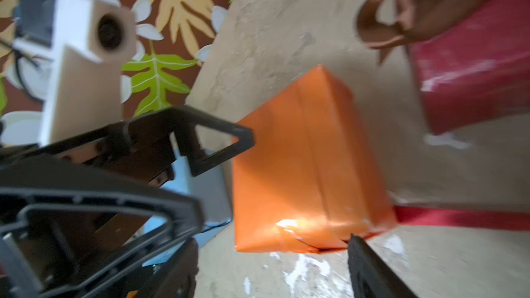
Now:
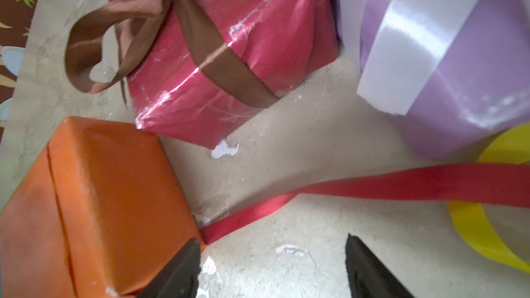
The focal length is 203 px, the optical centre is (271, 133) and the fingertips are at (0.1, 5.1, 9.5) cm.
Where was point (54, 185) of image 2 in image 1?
[303, 116]
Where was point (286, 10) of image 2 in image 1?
out of view
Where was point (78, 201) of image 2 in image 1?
[333, 137]
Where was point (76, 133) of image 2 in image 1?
[329, 81]
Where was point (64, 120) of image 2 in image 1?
[317, 67]
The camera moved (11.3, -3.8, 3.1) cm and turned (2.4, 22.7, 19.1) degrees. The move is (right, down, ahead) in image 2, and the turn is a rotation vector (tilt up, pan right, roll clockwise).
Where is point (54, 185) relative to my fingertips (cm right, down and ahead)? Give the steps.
Same point in image 1: (303, 116)
Lens distortion: small
Without the rotation = (303, 116) rotated by (-2.4, -22.7, -19.1) degrees = (217, 128)
Shift in x = 217 − 54 = 163 px
Pixels from centre = 217 − 271 = -54 px
Depth = (focal length × move right − pixels from centre × move ahead) / shift = (203 × 11.3 − (-54) × 3.1) / 163 = (2293.9 − (-167.4)) / 163 = 2461.3 / 163 = 15.1 cm
Right of the camera ≈ -16.2 cm
Down from the camera ≈ 3.6 cm
Offset = (right, down, depth) − fingertips = (-16.2, 3.6, 15.1) − (0.1, 5.1, 9.5) = (-16.3, -1.5, 5.6) cm
Between the fingers? no
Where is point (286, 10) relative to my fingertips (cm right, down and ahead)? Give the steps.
Same point in image 1: out of view, so can't triangulate
Depth ≈ 10.1 cm
Right of the camera ≈ 0.7 cm
Down from the camera ≈ -5.7 cm
Offset = (right, down, depth) − fingertips = (0.7, -5.7, 10.1) − (0.1, 5.1, 9.5) = (0.6, -10.8, 0.6) cm
Between the fingers? no
